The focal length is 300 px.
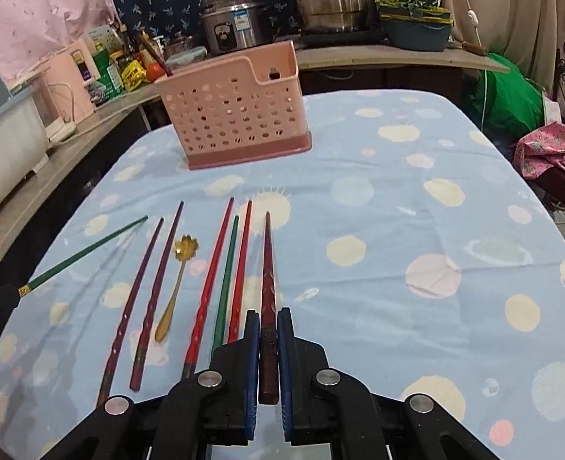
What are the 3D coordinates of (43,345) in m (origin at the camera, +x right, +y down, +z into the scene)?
(-0.264, 0.125, 0.237)

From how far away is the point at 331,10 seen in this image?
75.5 cm

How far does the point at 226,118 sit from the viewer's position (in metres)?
0.374

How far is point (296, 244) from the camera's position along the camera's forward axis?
0.915ft

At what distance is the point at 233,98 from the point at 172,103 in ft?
0.288

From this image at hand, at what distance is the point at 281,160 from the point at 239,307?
8.74 inches

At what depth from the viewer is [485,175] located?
0.301 meters

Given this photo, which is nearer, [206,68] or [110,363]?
[110,363]

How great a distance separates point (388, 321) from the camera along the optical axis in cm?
20.4

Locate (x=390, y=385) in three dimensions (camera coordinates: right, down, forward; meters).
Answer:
(0.072, 0.100, 0.169)

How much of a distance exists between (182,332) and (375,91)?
558 millimetres

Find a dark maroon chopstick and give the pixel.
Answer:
(267, 268)

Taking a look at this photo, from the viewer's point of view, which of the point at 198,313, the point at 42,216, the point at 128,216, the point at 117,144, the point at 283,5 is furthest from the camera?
the point at 283,5

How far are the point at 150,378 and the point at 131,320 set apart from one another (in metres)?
0.067

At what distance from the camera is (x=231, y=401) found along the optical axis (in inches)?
2.56

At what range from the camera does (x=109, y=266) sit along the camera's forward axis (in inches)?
12.19

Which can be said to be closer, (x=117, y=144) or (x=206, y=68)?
(x=206, y=68)

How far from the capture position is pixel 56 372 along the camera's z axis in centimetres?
21.1

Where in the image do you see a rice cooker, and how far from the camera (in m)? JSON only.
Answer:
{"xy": [234, 23], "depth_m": 0.860}
